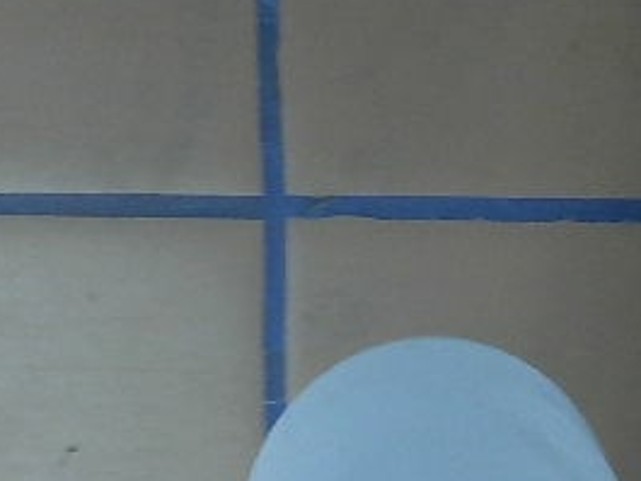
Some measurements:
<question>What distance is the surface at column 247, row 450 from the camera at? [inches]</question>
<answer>Roughly 19.4 inches</answer>
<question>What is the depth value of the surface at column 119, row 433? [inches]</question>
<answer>Roughly 19.7 inches</answer>
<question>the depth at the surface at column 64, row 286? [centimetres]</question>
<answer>Roughly 50.0 centimetres</answer>
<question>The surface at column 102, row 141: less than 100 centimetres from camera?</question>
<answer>Yes</answer>
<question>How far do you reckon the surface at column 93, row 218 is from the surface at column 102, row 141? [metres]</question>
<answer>Roughly 0.034 metres</answer>
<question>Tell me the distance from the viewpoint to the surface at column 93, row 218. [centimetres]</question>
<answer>Roughly 49.5 centimetres</answer>
